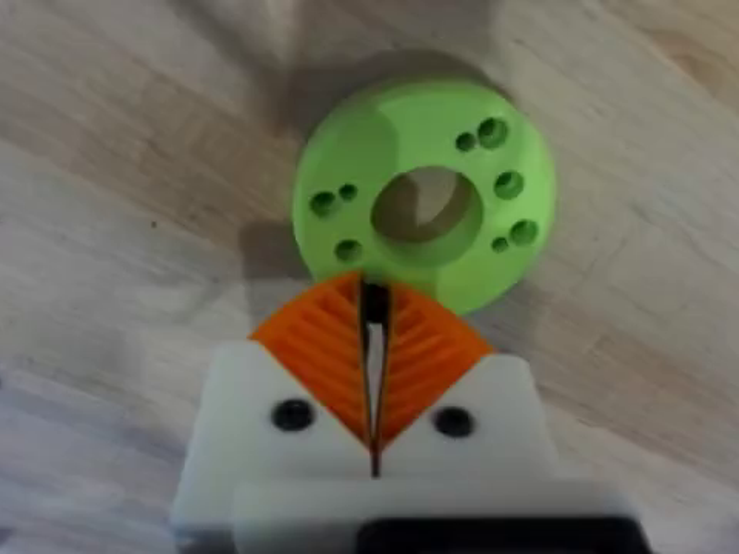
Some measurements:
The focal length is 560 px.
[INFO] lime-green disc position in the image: (422, 196)
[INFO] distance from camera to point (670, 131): 201 mm
